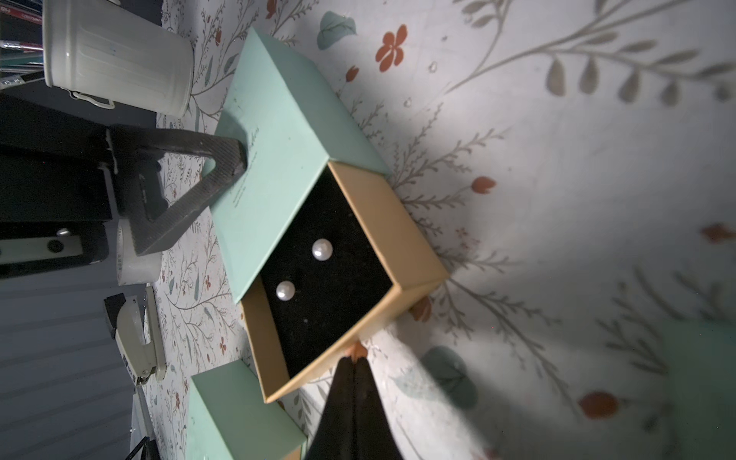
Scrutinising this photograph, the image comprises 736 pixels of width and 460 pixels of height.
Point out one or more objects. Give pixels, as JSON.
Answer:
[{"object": "tan drawer", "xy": [398, 222]}]

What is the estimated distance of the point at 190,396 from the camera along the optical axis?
178 millimetres

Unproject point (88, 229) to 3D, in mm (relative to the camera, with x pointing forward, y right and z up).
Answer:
(131, -137, -2)

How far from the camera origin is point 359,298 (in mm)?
106

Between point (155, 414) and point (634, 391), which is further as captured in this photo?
point (155, 414)

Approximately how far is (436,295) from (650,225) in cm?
5.8

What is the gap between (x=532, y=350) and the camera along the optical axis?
0.247 ft

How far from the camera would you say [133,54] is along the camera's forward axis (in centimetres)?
26.9

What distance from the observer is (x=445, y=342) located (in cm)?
9.3

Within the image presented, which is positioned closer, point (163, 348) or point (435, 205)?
point (435, 205)

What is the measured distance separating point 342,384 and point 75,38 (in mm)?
366

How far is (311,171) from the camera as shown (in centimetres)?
9.0

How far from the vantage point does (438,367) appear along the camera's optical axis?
94mm

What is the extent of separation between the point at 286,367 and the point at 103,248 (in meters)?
0.115

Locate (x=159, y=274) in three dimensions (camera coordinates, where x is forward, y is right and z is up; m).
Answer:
(0.406, -0.311, -0.072)

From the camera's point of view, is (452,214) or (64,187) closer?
(452,214)

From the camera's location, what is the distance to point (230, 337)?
0.218 m

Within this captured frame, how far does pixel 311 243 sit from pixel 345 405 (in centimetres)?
7.1
